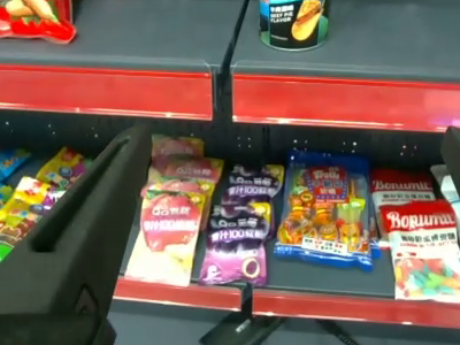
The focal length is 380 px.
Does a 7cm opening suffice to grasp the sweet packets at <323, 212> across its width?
No.

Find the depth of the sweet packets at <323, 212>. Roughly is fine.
67cm.

